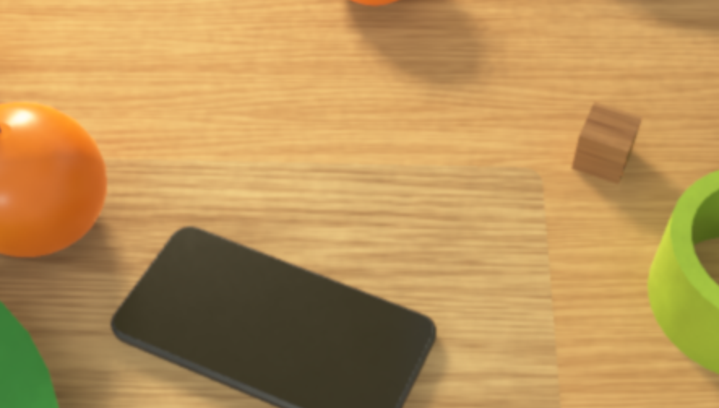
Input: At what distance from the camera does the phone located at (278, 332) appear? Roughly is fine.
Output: ~44 centimetres
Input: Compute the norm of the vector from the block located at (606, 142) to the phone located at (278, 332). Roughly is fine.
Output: ~20 centimetres
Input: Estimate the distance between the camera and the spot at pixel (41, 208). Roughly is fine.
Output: ~44 centimetres
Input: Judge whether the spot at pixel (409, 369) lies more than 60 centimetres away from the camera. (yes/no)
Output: no
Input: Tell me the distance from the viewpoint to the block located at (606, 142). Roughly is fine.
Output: ~48 centimetres
